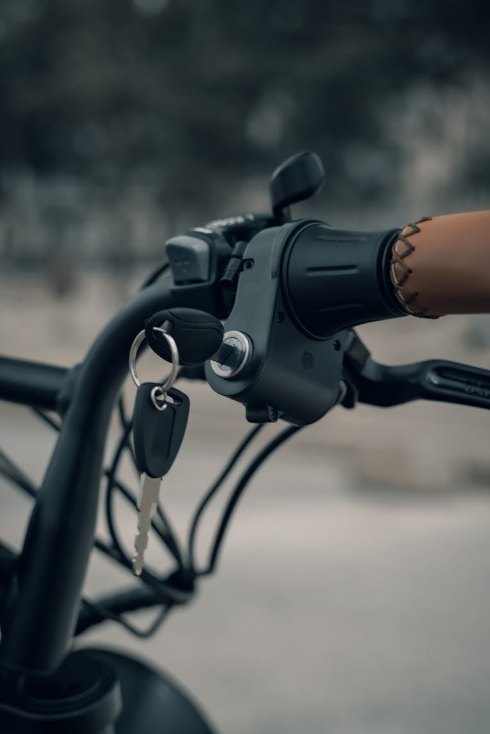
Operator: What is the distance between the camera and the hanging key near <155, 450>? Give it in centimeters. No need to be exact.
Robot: It's roughly 46 centimeters from the lens.
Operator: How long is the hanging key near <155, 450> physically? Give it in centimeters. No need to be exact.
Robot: I make the hanging key near <155, 450> about 7 centimeters.
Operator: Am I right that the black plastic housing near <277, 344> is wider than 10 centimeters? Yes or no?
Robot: No
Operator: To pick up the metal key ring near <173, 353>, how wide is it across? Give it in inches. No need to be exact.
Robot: 1 inch, roughly.
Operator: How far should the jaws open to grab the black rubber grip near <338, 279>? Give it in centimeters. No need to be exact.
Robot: The black rubber grip near <338, 279>: about 4 centimeters.
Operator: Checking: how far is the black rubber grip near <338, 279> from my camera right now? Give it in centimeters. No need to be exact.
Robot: 47 centimeters, roughly.
